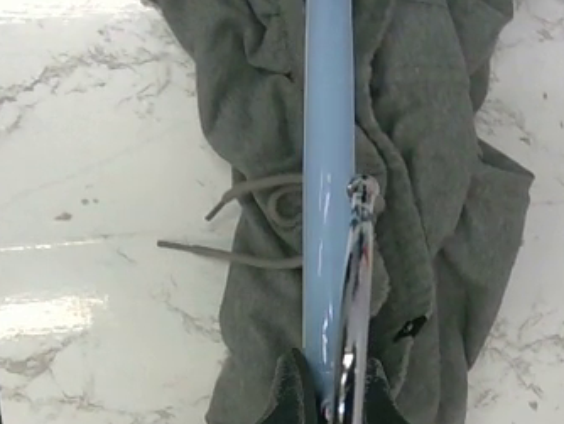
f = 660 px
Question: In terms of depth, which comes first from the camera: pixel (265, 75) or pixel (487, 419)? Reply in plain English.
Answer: In this photo, of pixel (265, 75) and pixel (487, 419), the one closer to the camera is pixel (265, 75).

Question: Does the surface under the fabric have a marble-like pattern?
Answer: Yes, it is whitish with grey marble-like veins.

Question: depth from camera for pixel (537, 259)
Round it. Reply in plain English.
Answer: Looking through the camera, pixel (537, 259) is about 18 inches away.

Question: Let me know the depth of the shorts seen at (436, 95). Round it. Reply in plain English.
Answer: The shorts seen at (436, 95) sits 14 inches from the camera.

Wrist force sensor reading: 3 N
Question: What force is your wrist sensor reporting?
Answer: 3 N

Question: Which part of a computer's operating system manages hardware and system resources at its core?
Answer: The kernel

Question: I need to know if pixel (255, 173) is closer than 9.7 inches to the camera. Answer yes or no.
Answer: no

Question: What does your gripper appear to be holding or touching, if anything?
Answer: It's hard to tell, but the dark fingertips at the bottom edge seem to be at or just above the grey-green fabric.

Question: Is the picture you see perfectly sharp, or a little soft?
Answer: It is a little soft, with fine details slightly blurred.

